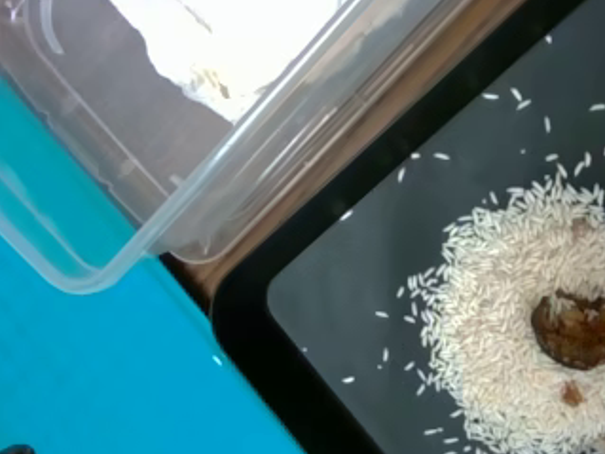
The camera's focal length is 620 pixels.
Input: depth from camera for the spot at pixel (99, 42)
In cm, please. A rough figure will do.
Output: 32 centimetres
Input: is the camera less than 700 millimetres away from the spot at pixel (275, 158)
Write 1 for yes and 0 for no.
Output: 1
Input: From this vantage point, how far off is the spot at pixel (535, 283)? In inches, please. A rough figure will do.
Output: 10 inches
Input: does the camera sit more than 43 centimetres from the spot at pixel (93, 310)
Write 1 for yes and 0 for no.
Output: 0
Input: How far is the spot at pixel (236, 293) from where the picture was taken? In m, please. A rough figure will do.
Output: 0.31 metres
